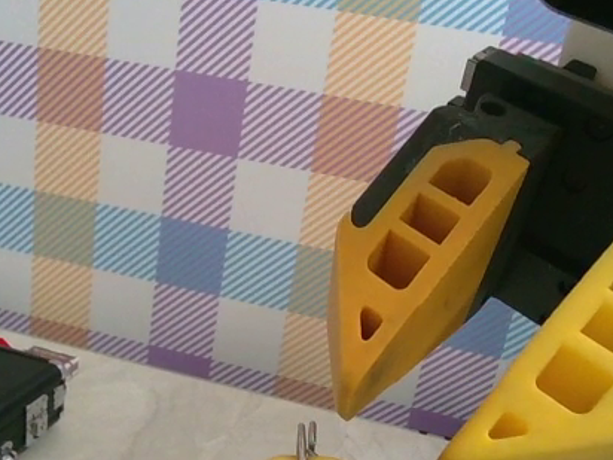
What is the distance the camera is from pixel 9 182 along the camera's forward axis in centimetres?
75.8

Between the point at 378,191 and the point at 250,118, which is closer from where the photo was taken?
the point at 378,191

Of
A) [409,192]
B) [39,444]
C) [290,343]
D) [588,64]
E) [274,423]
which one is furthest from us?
[290,343]

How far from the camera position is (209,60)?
0.68 metres

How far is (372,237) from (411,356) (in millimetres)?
29

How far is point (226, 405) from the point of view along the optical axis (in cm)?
62.8

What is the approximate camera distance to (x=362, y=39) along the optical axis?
0.65 metres

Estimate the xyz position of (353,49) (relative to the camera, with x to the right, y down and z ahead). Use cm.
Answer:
(5.1, -19.6, 65.5)

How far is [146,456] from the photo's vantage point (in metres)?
0.52

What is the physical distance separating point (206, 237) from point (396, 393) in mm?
307

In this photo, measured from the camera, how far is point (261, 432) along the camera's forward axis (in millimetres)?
588

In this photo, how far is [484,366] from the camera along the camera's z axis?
2.274ft

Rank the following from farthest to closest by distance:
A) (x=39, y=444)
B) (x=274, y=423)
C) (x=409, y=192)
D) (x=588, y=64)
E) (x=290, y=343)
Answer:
(x=290, y=343)
(x=274, y=423)
(x=39, y=444)
(x=588, y=64)
(x=409, y=192)

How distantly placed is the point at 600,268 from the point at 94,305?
0.75 meters

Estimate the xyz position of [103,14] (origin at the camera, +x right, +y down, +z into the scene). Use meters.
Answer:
(-0.237, -0.251, 0.693)

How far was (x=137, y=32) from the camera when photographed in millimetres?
691

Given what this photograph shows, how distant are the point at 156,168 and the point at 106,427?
316 mm

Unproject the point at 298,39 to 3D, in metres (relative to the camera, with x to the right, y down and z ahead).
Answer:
(-0.009, -0.210, 0.662)

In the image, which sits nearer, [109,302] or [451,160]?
[451,160]

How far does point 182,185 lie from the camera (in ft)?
2.36

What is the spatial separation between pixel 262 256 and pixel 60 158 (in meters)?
0.29

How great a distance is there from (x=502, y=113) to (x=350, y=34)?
21.27 inches

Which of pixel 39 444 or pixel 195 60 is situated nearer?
pixel 39 444
